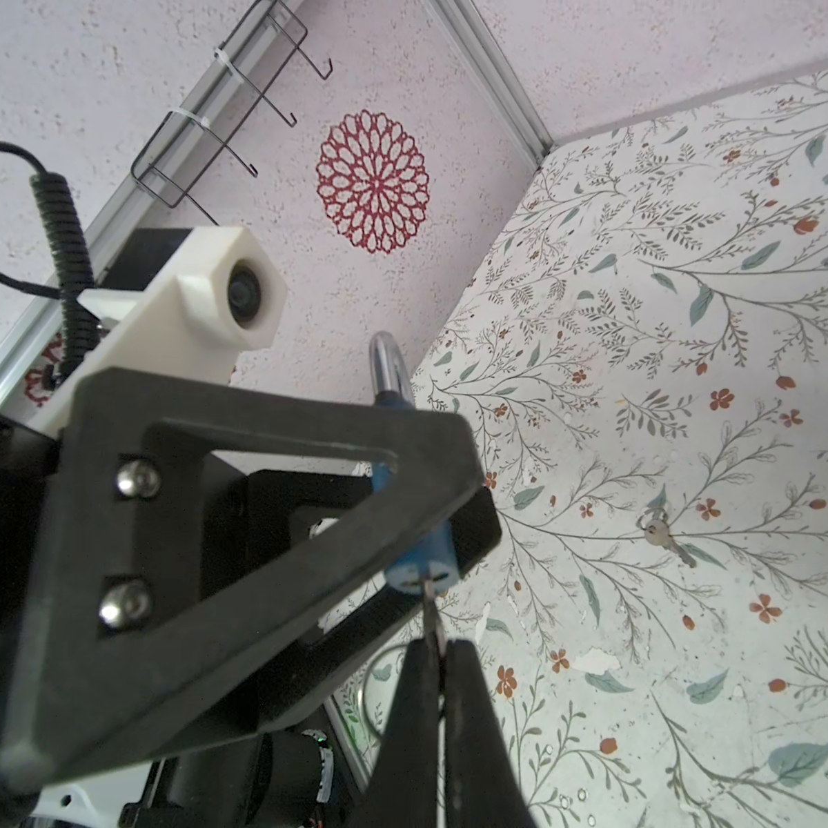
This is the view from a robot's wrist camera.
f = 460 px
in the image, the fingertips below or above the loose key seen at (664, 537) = below
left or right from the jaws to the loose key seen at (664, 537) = right
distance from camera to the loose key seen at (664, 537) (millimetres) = 317
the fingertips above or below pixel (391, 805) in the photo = above
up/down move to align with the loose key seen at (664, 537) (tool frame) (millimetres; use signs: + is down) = 132
